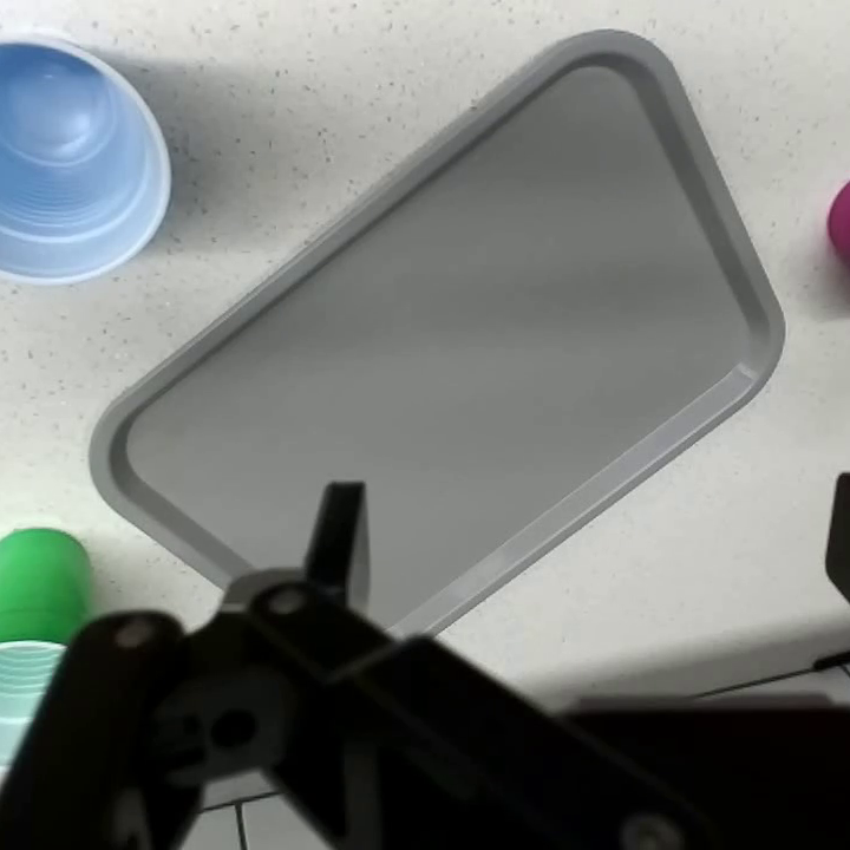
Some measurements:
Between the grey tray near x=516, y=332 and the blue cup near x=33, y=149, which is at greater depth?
The grey tray, I'd say.
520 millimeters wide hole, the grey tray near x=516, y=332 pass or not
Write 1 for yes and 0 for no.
1
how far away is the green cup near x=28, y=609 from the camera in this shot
The depth is 45.2 centimeters.
